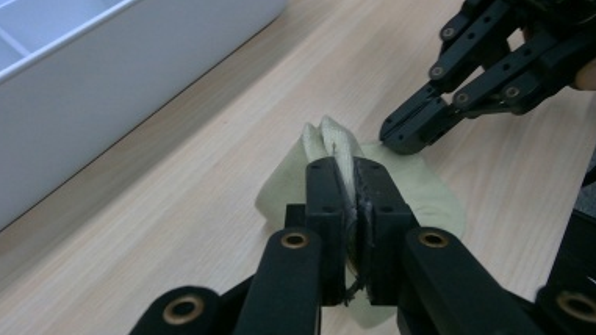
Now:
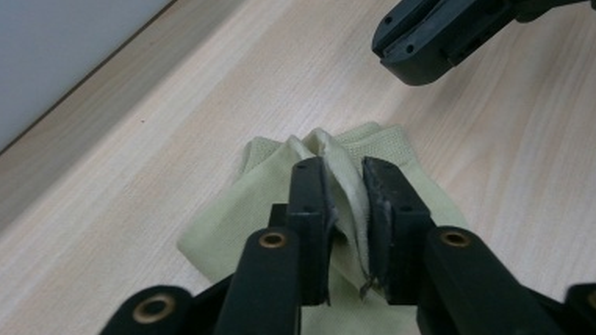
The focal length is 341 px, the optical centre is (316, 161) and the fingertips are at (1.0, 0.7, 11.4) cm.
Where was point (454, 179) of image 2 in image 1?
[451, 176]
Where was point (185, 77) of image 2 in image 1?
[256, 94]
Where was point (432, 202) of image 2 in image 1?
[436, 190]
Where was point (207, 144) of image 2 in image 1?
[273, 141]
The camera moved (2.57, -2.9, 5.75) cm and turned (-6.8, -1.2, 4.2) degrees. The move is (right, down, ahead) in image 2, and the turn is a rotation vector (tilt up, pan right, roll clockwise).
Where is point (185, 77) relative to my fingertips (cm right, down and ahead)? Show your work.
Same point in image 1: (256, 94)
Lens distortion: small
Without the rotation = (256, 94) rotated by (6.8, 1.2, -4.2) degrees = (255, 56)
Disparity in x = 255 - 185 = 70 px
Pixels from centre = 255 - 316 = -61 px
Depth = (focal length * move right - pixels from centre * move ahead) / disparity = (341 * 2.57 - (-61) * 5.75) / 70 = (876.37 - (-350.75)) / 70 = 1227.12 / 70 = 17.5 cm
Right of the camera = (x - centre x) * depth / focal length = (185 - 316) * 17.5 / 341 = -6.7 cm
Down from the camera = (y - centre y) * depth / focal length = (77 - 161) * 17.5 / 341 = -4.3 cm
Offset = (right, down, depth) - fingertips = (-6.7, -4.3, 17.5) - (1.0, 0.7, 11.4) = (-7.7, -5.0, 6.1) cm
Between the fingers? no
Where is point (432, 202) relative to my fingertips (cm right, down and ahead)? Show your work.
Same point in image 1: (436, 190)
Lens distortion: small
Without the rotation = (436, 190) rotated by (6.8, 1.2, -4.2) degrees = (444, 140)
Disparity in y = 140 - 202 = -62 px
Pixels from centre = 140 - 161 = -21 px
Depth = (focal length * move down - pixels from centre * move ahead) / disparity = (341 * (-2.9) - (-21) * 5.75) / (-62) = (-988.9 - (-120.75)) / (-62) = -868.15 / (-62) = 14.0 cm
Right of the camera = (x - centre x) * depth / focal length = (432 - 316) * 14.0 / 341 = 4.8 cm
Down from the camera = (y - centre y) * depth / focal length = (202 - 161) * 14.0 / 341 = 1.7 cm
Offset = (right, down, depth) - fingertips = (4.8, 1.7, 14.0) - (1.0, 0.7, 11.4) = (3.8, 1.0, 2.6) cm
Between the fingers? no
